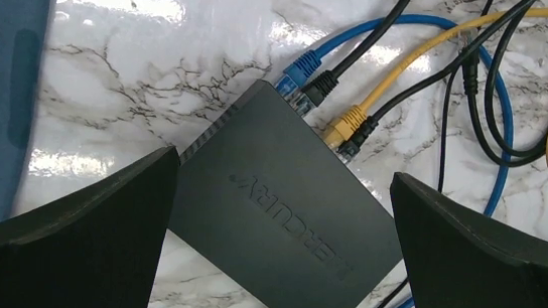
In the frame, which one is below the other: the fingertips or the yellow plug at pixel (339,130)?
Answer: the fingertips
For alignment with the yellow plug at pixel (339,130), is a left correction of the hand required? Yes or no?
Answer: no
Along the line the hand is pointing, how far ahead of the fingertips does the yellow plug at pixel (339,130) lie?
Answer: 8.2 cm
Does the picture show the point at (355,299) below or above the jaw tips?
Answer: below
